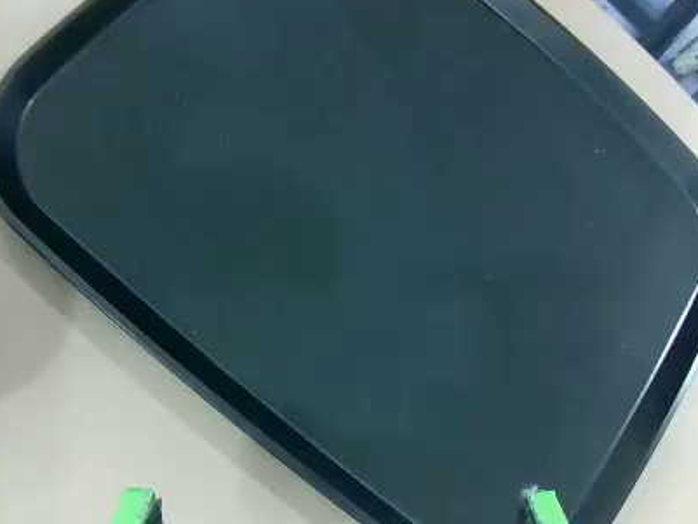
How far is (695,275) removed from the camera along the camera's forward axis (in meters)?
0.315

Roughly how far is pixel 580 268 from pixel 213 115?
190mm

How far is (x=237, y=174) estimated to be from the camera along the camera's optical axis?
0.888 feet

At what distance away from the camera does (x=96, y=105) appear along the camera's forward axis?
0.867ft

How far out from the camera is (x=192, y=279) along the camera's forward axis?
25.6cm

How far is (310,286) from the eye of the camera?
0.873 ft

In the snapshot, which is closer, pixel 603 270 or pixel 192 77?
pixel 192 77

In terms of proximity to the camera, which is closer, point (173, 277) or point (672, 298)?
point (173, 277)

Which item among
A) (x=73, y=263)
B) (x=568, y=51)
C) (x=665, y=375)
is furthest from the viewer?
(x=568, y=51)

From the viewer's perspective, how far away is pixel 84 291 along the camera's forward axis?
0.234 metres

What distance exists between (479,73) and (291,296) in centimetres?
15.3

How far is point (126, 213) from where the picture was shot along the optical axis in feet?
0.841

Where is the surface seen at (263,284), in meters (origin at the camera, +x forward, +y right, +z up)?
(0.262, -0.036, -0.009)

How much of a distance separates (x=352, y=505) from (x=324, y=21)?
22.6 centimetres

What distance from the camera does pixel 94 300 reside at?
0.234m

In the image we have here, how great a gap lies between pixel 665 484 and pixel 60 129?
1.138 ft

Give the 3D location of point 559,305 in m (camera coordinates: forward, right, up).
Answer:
(0.290, 0.101, -0.020)

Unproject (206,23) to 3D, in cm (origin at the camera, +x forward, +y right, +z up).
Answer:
(28.5, -6.8, 11.7)

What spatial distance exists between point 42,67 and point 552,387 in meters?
0.281

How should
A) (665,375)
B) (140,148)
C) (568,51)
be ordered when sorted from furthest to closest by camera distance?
1. (568,51)
2. (665,375)
3. (140,148)

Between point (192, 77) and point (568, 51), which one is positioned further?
point (568, 51)

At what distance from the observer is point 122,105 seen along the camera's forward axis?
26.7cm

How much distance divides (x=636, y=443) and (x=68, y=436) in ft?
0.858
